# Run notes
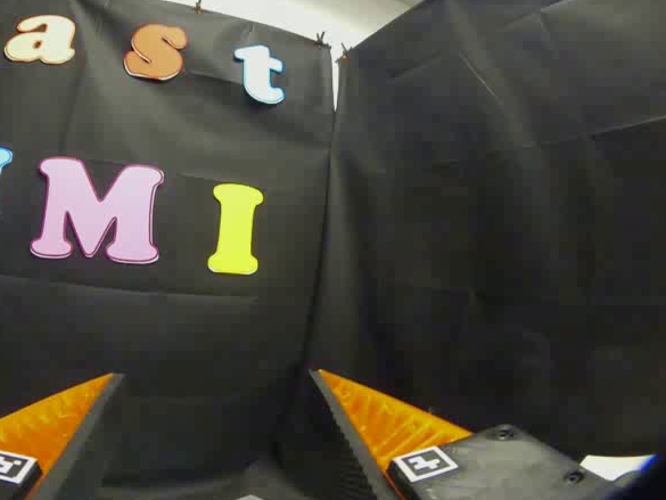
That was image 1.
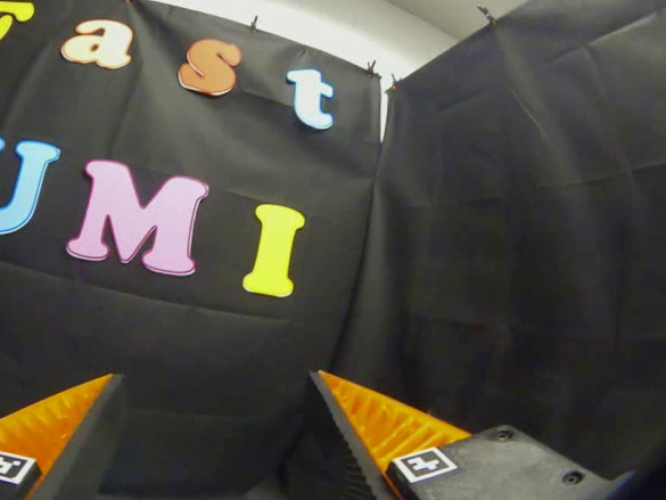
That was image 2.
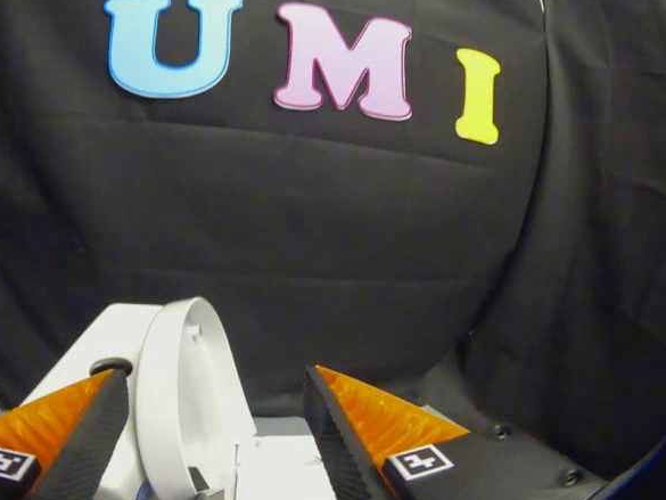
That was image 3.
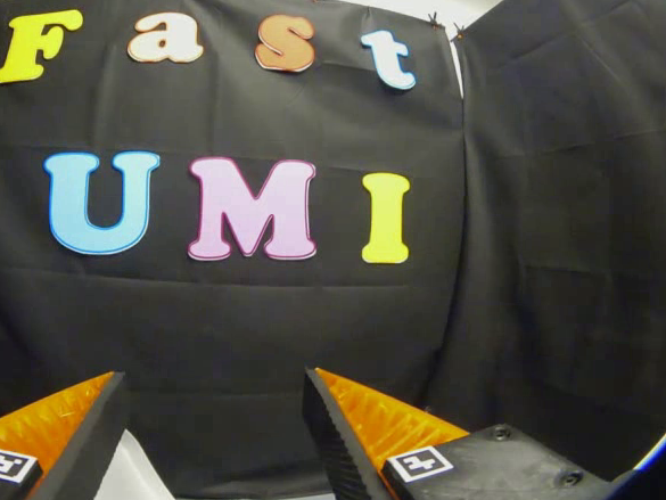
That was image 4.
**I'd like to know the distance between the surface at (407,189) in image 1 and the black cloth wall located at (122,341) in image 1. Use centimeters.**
Roughly 95.3 cm

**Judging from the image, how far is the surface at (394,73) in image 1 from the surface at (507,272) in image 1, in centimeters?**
Roughly 85.8 cm

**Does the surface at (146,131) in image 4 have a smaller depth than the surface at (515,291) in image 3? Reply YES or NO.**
YES

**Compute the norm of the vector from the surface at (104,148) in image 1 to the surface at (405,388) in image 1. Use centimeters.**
Roughly 116.2 cm

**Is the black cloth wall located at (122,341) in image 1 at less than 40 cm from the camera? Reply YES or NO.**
NO

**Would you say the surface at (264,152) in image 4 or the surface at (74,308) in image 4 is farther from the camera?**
The surface at (264,152) in image 4

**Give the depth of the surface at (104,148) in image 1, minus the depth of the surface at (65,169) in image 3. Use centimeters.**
20.1 cm

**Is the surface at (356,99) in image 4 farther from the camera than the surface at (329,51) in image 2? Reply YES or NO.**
NO

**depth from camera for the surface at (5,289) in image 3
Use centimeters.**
Roughly 72.7 cm

